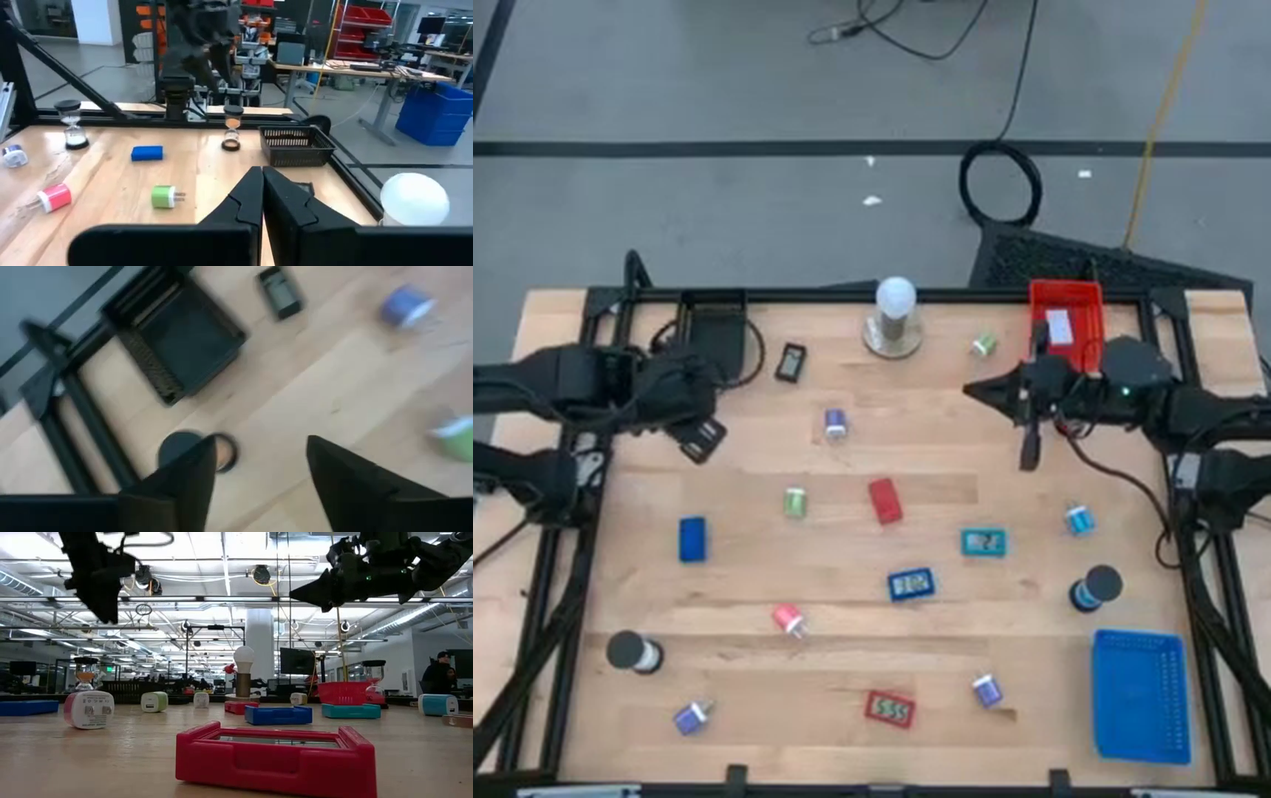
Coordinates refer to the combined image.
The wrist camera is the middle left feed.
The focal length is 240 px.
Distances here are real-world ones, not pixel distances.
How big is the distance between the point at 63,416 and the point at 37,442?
0.045m

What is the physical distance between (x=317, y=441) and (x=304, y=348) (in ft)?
0.653

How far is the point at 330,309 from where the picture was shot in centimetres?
27.6

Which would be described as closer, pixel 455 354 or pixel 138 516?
pixel 138 516

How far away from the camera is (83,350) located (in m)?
0.325

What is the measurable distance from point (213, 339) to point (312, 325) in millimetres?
119

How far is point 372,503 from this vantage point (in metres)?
0.062

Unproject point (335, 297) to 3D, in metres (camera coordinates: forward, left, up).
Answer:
(0.277, -0.113, 0.121)

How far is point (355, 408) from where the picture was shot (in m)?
0.254

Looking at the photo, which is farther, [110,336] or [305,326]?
[110,336]

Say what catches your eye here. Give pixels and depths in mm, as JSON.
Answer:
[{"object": "hourglass", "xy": [175, 444], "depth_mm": 183}, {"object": "black tray", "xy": [181, 340], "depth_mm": 308}]

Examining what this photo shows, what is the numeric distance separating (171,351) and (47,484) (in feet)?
0.762

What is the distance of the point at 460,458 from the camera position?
22.4cm

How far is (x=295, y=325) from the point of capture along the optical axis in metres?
0.281

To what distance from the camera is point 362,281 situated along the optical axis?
27.3 centimetres

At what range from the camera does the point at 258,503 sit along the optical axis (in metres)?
0.259

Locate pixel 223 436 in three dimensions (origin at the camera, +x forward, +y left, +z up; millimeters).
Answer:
(277, 17, -40)

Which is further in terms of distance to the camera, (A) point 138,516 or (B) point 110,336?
(B) point 110,336
